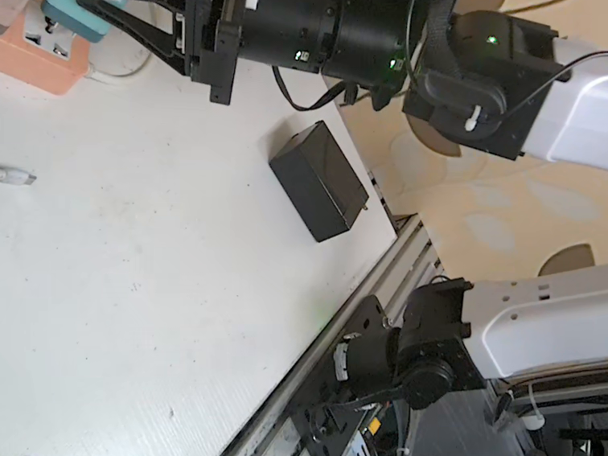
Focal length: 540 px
In reality, the small black box seen at (318, 177) is 0.074 m wide.
The physical length of the small black box seen at (318, 177) comes to roughly 0.106 m.
The estimated depth of the small black box seen at (318, 177) from the camera is 0.549 m.
